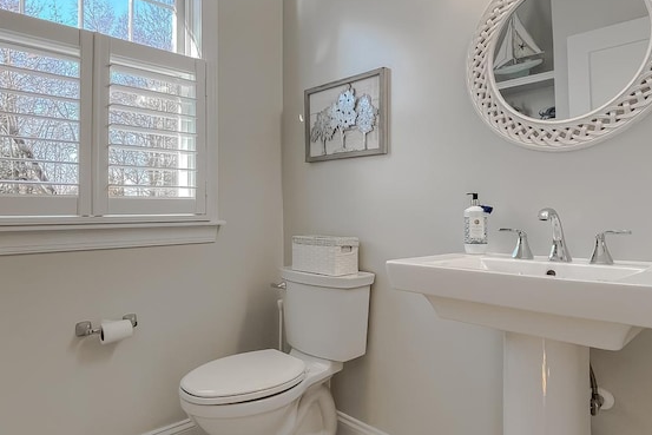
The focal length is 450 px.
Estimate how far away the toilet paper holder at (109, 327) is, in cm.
163.6
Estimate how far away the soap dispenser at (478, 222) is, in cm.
142.7
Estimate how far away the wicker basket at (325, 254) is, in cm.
182.6
